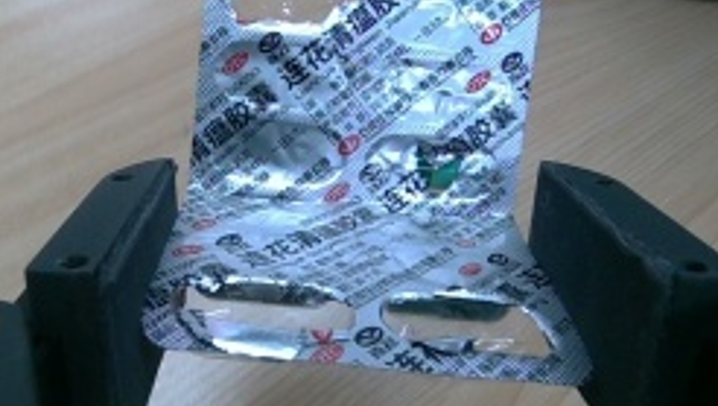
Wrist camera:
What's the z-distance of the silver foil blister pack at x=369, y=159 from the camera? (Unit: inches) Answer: Roughly 3.8in.
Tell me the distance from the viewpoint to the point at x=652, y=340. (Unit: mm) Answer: Looks like 74mm.
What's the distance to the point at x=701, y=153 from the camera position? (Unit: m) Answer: It's about 0.248m away.
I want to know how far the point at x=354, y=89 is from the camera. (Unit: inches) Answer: That's 3.7in.
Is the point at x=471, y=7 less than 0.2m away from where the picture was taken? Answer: Yep
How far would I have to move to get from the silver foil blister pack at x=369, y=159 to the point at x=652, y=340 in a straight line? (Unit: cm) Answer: ~4.5cm
